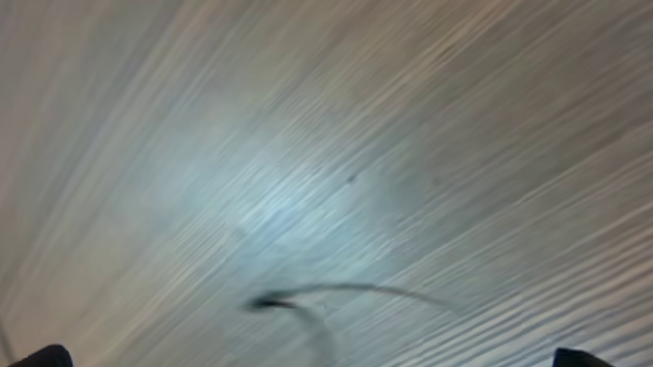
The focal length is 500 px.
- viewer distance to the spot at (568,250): 26.9 centimeters.
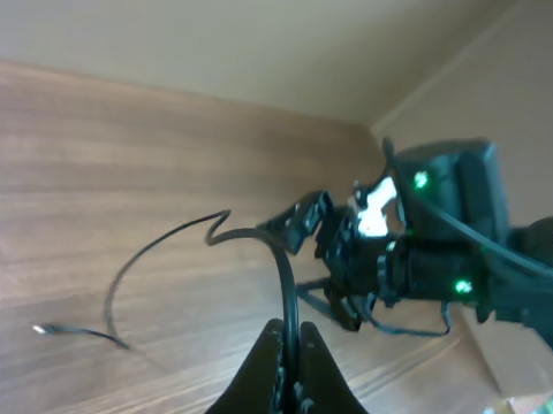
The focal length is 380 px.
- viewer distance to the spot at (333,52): 78.7 centimeters.
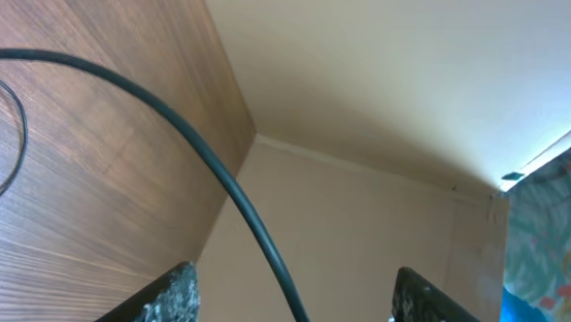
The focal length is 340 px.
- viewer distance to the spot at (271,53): 71.4 centimeters.
